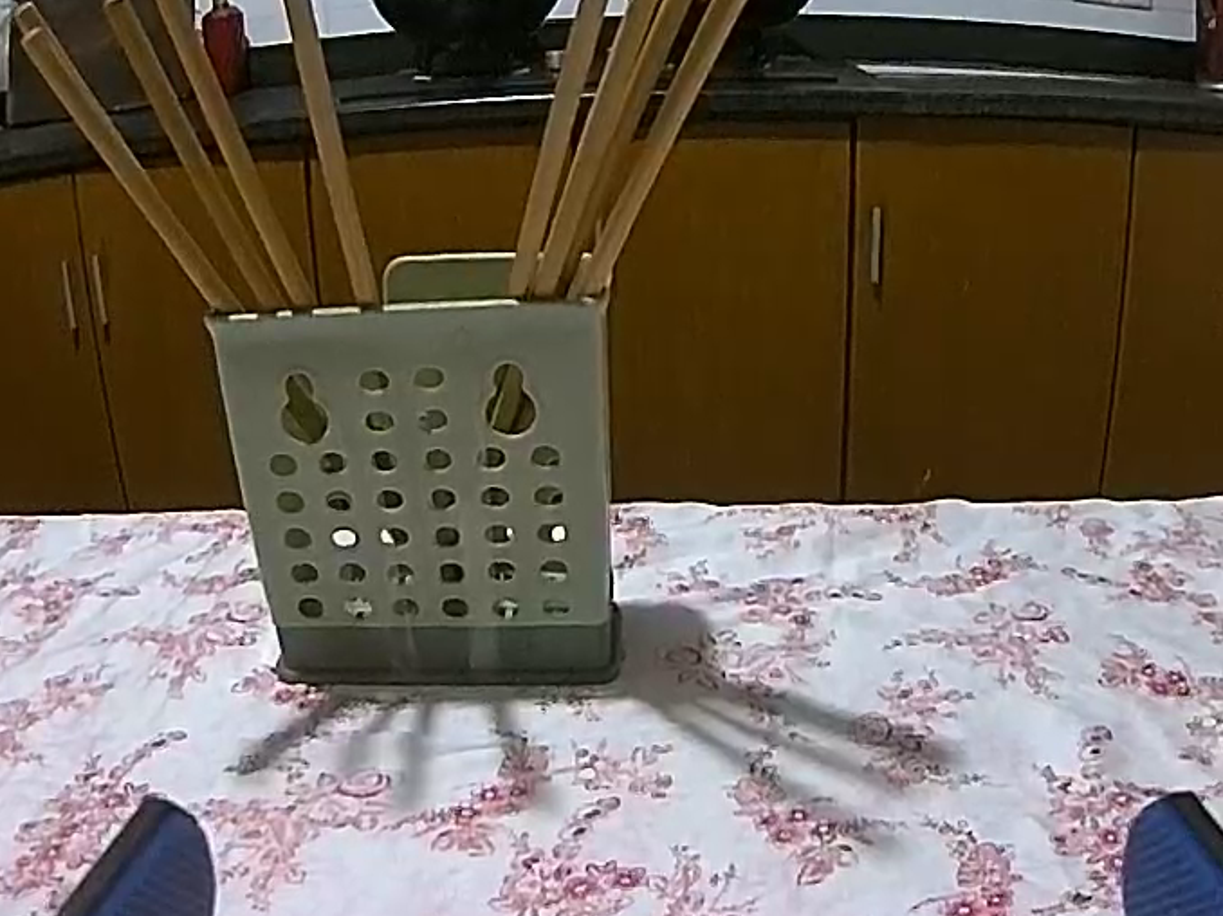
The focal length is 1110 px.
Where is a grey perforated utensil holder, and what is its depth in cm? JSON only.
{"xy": [422, 448], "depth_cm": 36.1}
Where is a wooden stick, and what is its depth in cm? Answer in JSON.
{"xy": [231, 155], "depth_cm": 29.5}
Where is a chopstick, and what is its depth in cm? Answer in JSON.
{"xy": [71, 91], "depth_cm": 27.6}
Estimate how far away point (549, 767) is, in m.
0.357
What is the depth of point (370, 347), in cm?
34.3
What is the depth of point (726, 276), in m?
1.523
